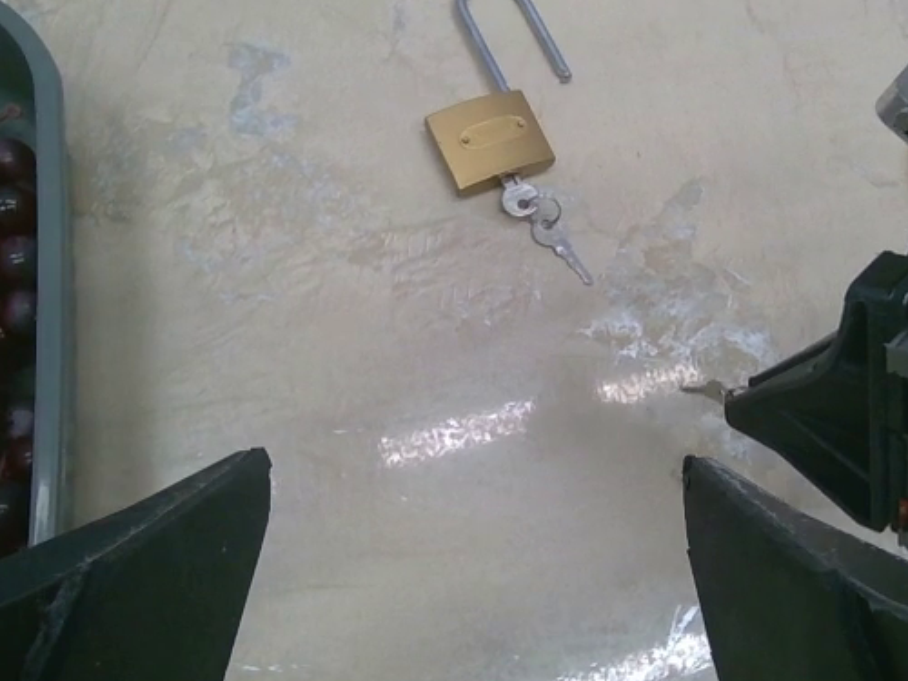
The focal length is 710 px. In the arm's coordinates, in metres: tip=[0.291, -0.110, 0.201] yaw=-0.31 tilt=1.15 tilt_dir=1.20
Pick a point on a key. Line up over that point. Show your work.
Key: at (547, 227)
Where the gripper would land: (427, 525)
Gap right in the picture ≈ 0.057 m
Gap up in the picture ≈ 0.154 m
Picture right, in the arm's axes = (cos(yaw), sin(yaw)) = (cos(-0.31), sin(-0.31)) = (0.952, -0.305)
Picture up, in the arm's axes = (-sin(yaw), cos(yaw)) = (0.305, 0.952)
Move = gap right * picture right + gap up * picture up = 0.057 * (0.952, -0.305) + 0.154 * (0.305, 0.952) = (0.101, 0.129) m
Target = tip + move = (0.291, -0.110) + (0.101, 0.129) = (0.392, 0.019) m
Length of the move = sqrt(0.101^2 + 0.129^2) = 0.164 m
Already lined up (within 0.02 m)? 0.164 >= 0.02, so no
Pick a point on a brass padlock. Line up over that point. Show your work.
Brass padlock: at (491, 137)
Where the gripper would land: (427, 525)
Gap right in the picture ≈ 0.024 m
Gap up in the picture ≈ 0.197 m
Picture right, in the arm's axes = (cos(yaw), sin(yaw)) = (cos(-0.31), sin(-0.31)) = (0.952, -0.305)
Picture up, in the arm's axes = (-sin(yaw), cos(yaw)) = (0.305, 0.952)
Move = gap right * picture right + gap up * picture up = 0.024 * (0.952, -0.305) + 0.197 * (0.305, 0.952) = (0.083, 0.180) m
Target = tip + move = (0.291, -0.110) + (0.083, 0.180) = (0.374, 0.070) m
Length of the move = sqrt(0.083^2 + 0.180^2) = 0.198 m
Already lined up (within 0.02 m)? 0.198 >= 0.02, so no
